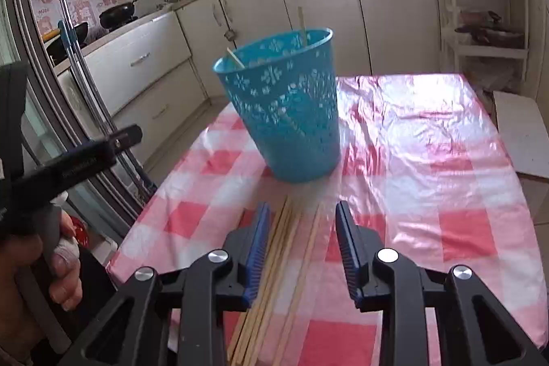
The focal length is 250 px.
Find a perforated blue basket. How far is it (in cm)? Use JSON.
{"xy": [287, 112], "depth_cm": 23.8}
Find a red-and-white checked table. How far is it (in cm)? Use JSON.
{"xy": [445, 201], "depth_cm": 22.5}
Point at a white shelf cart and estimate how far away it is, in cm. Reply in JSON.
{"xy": [486, 19], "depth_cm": 73.9}
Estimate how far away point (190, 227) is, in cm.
28.1
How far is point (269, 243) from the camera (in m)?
0.240
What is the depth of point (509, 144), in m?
0.442
